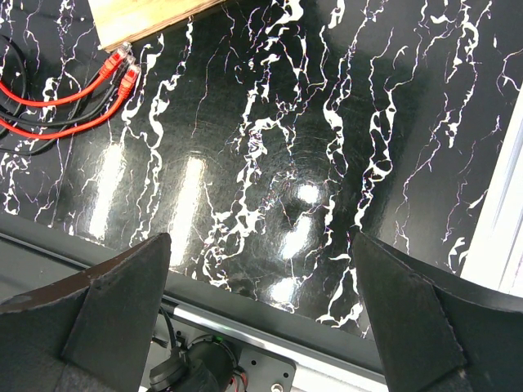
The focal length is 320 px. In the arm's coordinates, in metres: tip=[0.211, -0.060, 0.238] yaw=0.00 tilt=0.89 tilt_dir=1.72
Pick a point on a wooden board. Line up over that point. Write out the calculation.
Wooden board: at (122, 20)
Where the gripper would land: (297, 216)
Offset right in the image ~ -0.221 m
Offset up in the image ~ 0.251 m
Image right, in the arm's axes = (cos(yaw), sin(yaw)) = (cos(0.00), sin(0.00)) = (1.000, 0.000)
Image up, in the arm's axes = (-sin(yaw), cos(yaw)) = (0.000, 1.000)
Move = offset right * image right + offset up * image up = -0.221 * (1.000, 0.000) + 0.251 * (0.000, 1.000) = (-0.221, 0.251) m
New position = tip + move = (0.211, -0.060) + (-0.221, 0.251) = (-0.010, 0.191) m
Length of the move = sqrt((-0.221)**2 + 0.251**2) = 0.334 m
Already lined up (within 0.02 m)? 0.334 >= 0.02, so no
